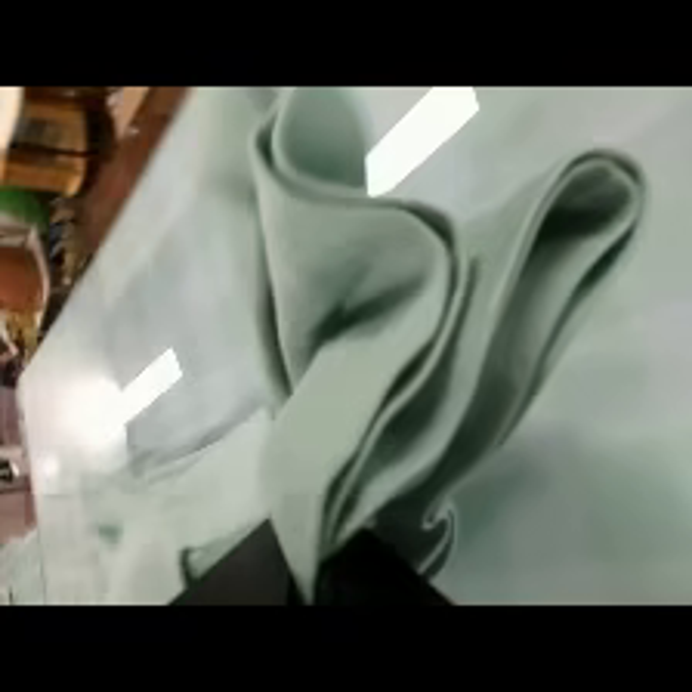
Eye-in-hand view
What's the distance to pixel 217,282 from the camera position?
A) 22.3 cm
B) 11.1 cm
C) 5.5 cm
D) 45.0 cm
D)
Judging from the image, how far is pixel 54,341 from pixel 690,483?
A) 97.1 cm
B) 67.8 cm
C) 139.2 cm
B)
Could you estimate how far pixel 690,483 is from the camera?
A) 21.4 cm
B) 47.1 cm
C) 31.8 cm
A)
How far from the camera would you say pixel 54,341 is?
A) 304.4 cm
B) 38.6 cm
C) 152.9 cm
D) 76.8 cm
D)
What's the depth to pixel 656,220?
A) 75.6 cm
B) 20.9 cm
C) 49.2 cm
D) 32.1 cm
B)
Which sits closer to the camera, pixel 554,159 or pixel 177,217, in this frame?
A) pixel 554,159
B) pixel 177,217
A)
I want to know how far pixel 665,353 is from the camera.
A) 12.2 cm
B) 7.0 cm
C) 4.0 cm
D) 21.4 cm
D)
